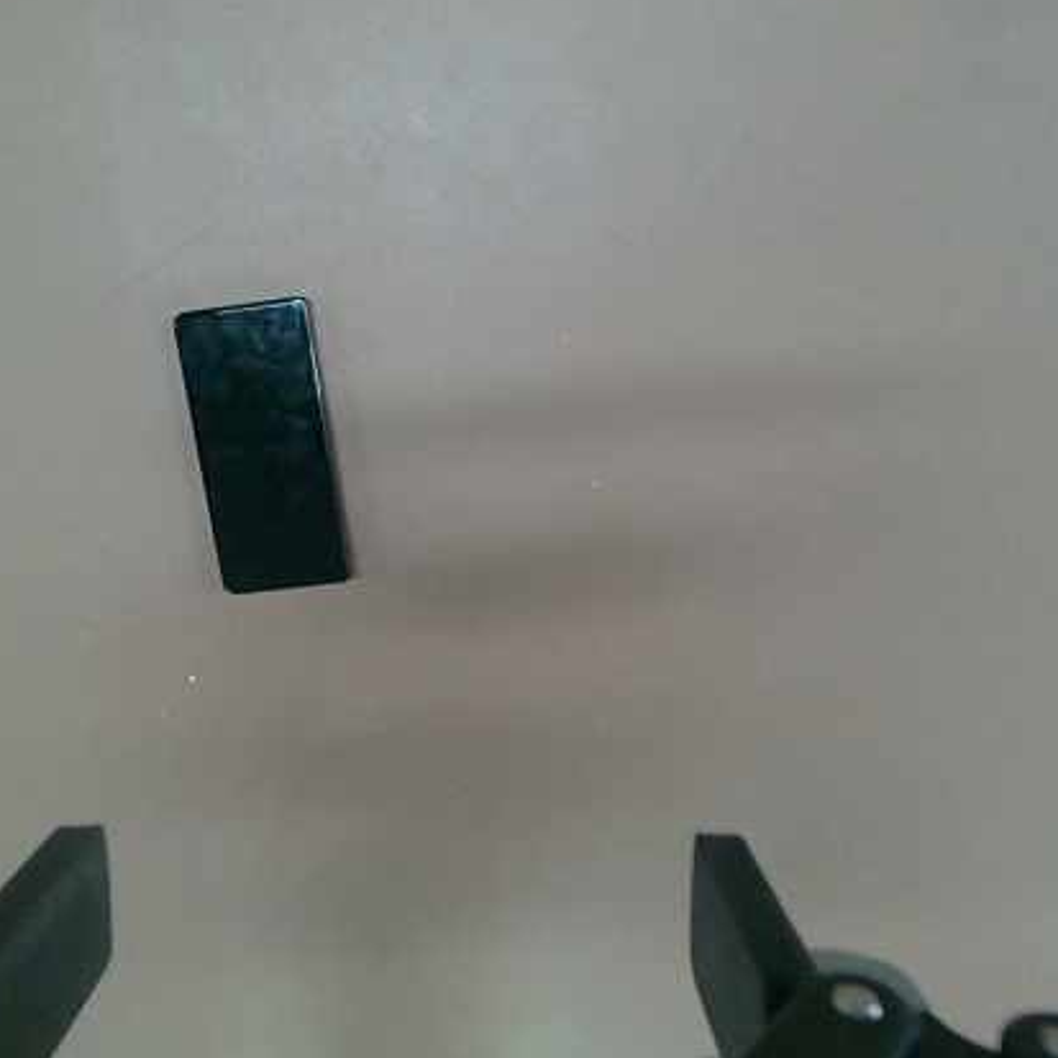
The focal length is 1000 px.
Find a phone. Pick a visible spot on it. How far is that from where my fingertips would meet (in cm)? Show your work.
Where the fingertips would meet: at (410, 856), depth ~ 16.4 cm
Phone: at (249, 352), depth ~ 52.4 cm
Ahead = object depth - fingertip depth = 52.4 - 16.4 = 36.0 cm
Right of the fingertips ~ -10.8 cm
Down from the fingertips ~ -13.6 cm
Total distance = sqrt(ahead**2 + right**2 + down**2) = sqrt(36.0**2 + (-10.8)**2 + (-13.6)**2) = 40.0 cm
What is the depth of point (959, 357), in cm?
52.6
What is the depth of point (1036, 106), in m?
0.496
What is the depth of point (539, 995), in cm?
62.3
